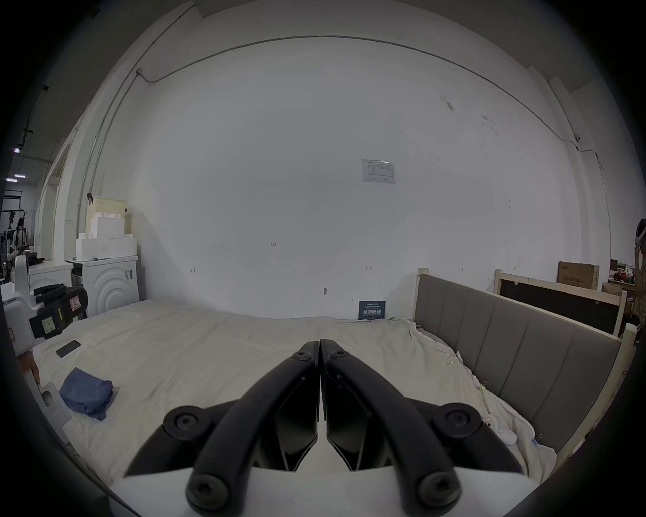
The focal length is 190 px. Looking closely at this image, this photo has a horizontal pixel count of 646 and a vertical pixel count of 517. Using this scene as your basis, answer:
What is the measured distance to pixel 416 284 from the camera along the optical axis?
113.8 centimetres

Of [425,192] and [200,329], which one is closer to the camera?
[200,329]

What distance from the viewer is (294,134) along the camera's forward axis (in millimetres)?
1133

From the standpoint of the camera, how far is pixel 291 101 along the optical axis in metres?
1.115

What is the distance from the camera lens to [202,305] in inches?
47.67

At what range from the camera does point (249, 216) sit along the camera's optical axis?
46.20 inches

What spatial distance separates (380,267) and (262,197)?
34.85 inches

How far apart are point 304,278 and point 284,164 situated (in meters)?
0.758

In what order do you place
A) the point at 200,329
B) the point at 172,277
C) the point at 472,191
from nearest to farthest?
the point at 200,329, the point at 472,191, the point at 172,277

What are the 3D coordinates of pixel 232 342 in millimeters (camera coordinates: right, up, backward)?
(-415, -382, -764)

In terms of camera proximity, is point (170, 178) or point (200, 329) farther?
point (170, 178)

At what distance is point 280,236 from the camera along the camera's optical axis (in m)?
1.179

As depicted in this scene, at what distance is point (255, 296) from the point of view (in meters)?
1.201

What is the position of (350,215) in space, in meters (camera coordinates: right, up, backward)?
(0.169, 0.273, -1.167)

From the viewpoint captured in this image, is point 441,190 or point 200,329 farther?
point 441,190

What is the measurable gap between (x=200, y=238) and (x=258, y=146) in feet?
2.517

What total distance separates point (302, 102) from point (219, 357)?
1654 millimetres

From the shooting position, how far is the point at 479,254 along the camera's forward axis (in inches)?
45.69

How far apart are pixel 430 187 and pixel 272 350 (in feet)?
4.500

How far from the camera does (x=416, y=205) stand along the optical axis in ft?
3.781

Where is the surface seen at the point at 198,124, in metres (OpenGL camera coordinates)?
(-1.059, 1.138, -1.126)

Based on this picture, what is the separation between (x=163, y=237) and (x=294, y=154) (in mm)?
1224

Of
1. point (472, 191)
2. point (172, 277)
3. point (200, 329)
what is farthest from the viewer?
point (172, 277)
